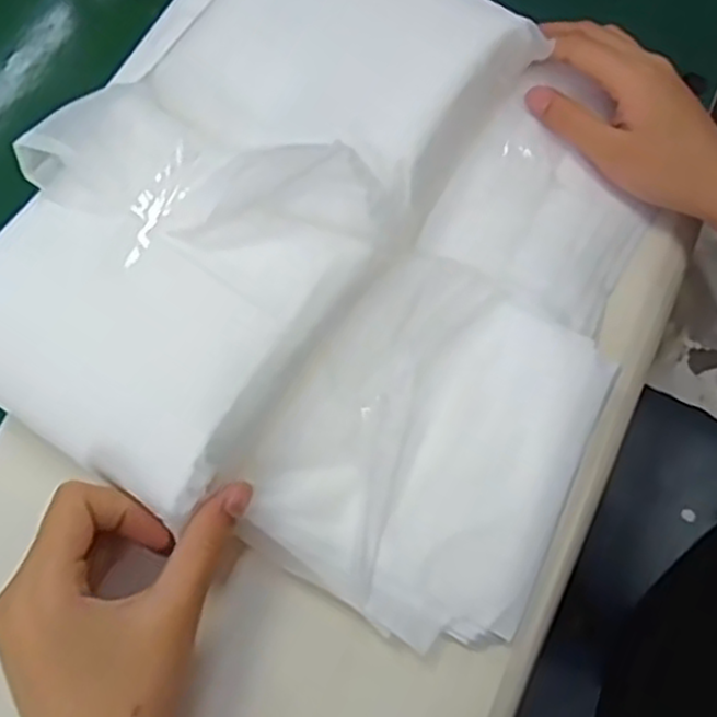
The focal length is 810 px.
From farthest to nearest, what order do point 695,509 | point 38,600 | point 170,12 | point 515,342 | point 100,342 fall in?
1. point 695,509
2. point 170,12
3. point 515,342
4. point 100,342
5. point 38,600

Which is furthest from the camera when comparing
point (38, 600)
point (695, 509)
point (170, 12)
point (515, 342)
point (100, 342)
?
point (695, 509)

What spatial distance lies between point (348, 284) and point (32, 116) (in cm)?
25.3

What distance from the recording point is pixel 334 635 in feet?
1.229

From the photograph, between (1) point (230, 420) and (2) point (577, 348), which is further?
(2) point (577, 348)

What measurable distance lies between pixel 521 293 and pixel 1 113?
0.316 m

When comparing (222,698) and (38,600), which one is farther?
(222,698)

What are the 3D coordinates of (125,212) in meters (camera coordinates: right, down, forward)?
(-0.098, -0.063, 0.349)

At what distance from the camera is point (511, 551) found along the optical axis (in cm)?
36.6

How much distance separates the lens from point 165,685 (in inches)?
12.61

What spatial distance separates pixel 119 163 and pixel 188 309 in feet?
0.236

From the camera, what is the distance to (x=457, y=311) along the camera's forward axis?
0.380m

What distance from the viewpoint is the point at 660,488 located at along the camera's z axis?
53.8 cm

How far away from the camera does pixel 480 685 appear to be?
372mm

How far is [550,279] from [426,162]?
86 millimetres

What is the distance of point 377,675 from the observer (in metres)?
0.372

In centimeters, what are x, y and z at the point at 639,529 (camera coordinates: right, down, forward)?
(18.5, 10.9, 54.0)

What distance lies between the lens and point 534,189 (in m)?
0.405

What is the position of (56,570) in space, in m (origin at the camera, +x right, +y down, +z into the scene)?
(-0.106, 0.073, 0.314)

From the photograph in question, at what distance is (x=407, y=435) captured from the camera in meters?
0.362

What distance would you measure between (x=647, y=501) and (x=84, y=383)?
36.9cm

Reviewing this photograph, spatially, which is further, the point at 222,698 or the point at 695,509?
the point at 695,509

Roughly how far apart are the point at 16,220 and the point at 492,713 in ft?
0.964
